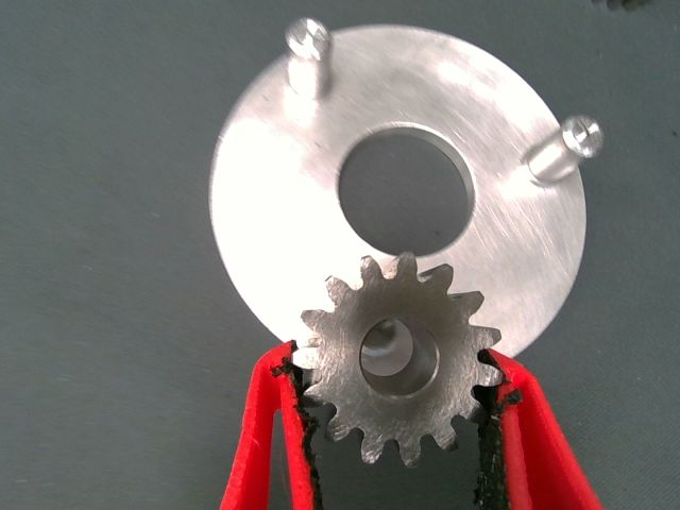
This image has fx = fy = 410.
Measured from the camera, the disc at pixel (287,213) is 5 inches away.
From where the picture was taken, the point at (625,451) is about 6 inches away.
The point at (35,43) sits 6 inches from the camera.
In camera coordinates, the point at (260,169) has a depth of 6 inches.
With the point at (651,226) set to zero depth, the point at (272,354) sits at -3 inches.
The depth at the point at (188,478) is 5 inches.
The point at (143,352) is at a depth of 5 inches.
